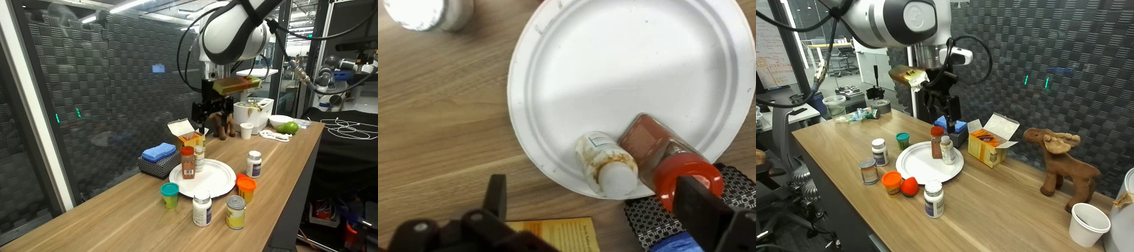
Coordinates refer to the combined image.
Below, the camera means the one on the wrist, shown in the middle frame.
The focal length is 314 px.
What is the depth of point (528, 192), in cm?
34.8
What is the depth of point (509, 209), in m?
0.357
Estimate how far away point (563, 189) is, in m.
0.345
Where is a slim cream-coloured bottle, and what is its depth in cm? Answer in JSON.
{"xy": [606, 157], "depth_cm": 23.9}
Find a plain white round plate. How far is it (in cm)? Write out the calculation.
Position in the image: (621, 54)
Opposite edges: (507, 92), (754, 92)
Size in pixels = 754 - 507 = 247 px
Real size ≈ 21.9 cm
Depth = focal length * real size / size in pixels = 314 * 21.9 / 247 = 27.8 cm
